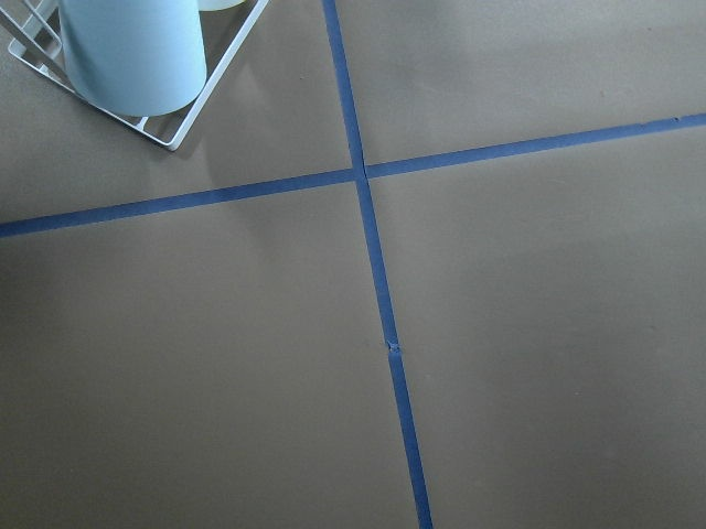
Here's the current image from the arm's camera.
In camera coordinates, the spot at (370, 55) has a depth of 38.9cm.
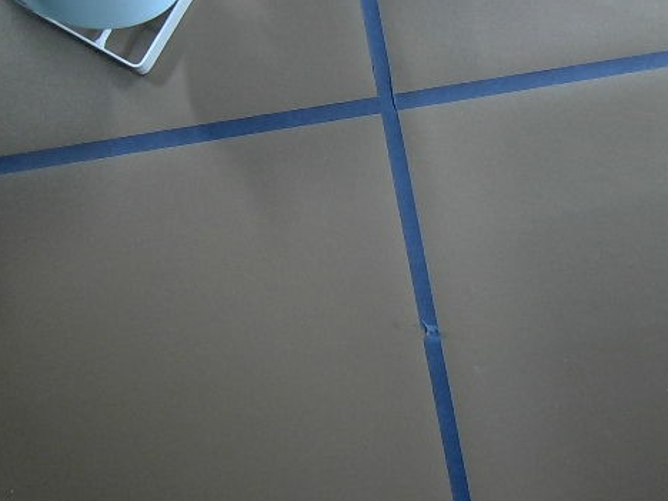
In camera coordinates, the spot at (226, 383) has a depth of 36.9cm.
